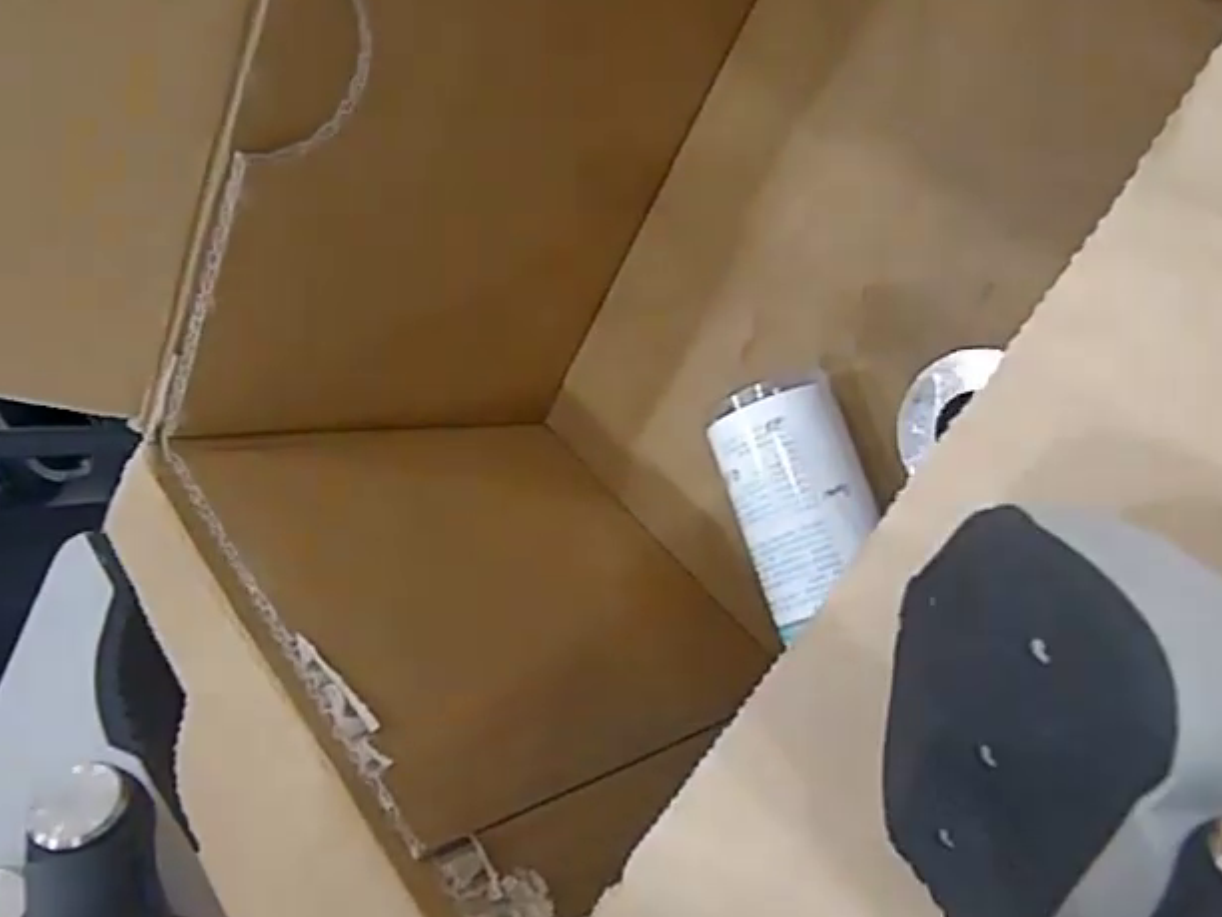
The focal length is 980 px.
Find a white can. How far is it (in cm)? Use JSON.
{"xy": [791, 524], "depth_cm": 27.4}
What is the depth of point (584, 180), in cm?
31.5
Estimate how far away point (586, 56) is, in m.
0.283
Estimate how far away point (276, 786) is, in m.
0.236
